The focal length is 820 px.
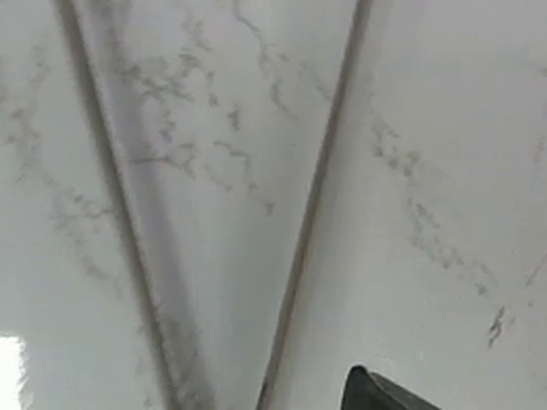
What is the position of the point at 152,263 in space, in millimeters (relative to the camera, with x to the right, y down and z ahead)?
(-43, 21, 287)

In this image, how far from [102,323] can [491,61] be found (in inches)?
6.30

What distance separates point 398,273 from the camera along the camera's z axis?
0.944 ft

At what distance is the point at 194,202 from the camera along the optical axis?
289 millimetres

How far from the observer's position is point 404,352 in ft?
0.937

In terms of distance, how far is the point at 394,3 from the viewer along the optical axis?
0.295 meters

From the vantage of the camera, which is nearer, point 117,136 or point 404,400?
point 404,400

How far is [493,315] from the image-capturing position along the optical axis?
287mm

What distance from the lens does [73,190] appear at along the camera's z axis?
0.948 ft

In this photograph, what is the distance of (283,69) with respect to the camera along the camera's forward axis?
293mm

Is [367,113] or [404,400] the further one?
[367,113]

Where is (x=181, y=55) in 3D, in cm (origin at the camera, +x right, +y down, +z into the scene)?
(-3.3, -5.3, 29.3)

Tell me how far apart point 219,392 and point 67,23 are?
0.471 feet

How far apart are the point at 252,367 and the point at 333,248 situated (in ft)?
0.163

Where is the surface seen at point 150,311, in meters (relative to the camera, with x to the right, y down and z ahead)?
(-0.044, 0.038, 0.286)

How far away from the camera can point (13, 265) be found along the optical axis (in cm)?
28.6

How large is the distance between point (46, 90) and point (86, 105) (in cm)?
1.6

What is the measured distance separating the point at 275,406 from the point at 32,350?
0.090m

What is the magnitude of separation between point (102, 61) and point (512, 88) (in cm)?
14.0

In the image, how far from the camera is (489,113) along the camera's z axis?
0.960ft

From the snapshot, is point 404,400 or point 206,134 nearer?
point 404,400
